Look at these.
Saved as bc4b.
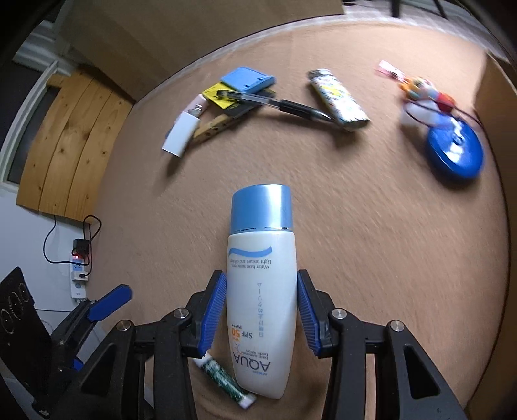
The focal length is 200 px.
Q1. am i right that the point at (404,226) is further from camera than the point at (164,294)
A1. no

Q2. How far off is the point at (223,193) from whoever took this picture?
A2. 17.0 centimetres

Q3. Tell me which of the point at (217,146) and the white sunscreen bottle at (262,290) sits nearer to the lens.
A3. the white sunscreen bottle at (262,290)

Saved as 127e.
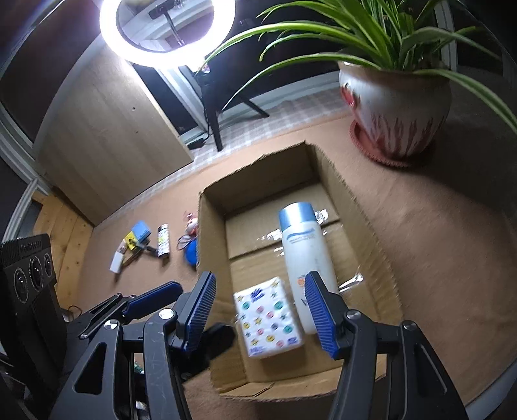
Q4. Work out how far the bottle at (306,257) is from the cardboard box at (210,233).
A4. 12.8 centimetres

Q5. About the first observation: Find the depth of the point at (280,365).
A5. 9.5 centimetres

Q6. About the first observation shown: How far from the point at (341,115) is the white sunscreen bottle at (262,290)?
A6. 12.1 centimetres

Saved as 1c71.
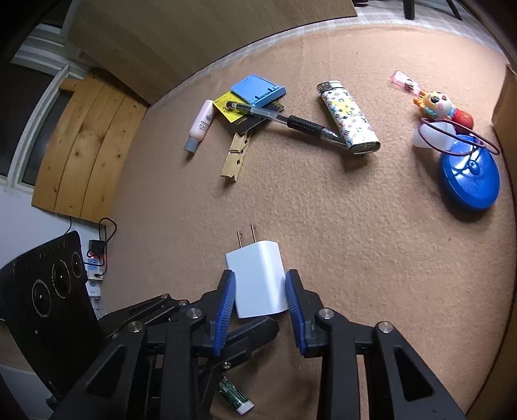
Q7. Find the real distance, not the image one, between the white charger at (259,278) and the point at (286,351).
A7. 6.1 centimetres

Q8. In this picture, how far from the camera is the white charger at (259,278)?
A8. 12.1 centimetres

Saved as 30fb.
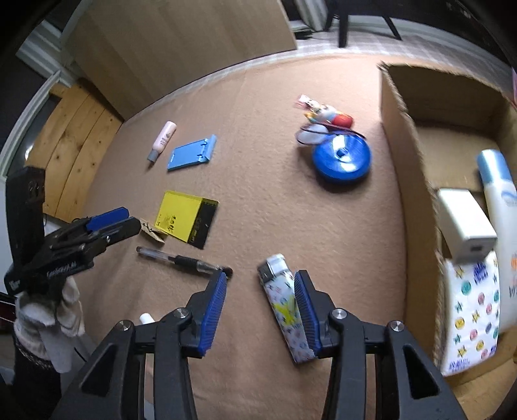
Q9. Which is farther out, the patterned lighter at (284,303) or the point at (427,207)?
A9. the patterned lighter at (284,303)

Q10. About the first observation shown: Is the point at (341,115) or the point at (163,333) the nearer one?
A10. the point at (163,333)

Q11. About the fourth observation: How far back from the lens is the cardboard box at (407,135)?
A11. 8.7 centimetres

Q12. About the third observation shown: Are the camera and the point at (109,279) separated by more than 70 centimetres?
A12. no

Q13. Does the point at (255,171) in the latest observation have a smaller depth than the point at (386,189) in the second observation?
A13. yes

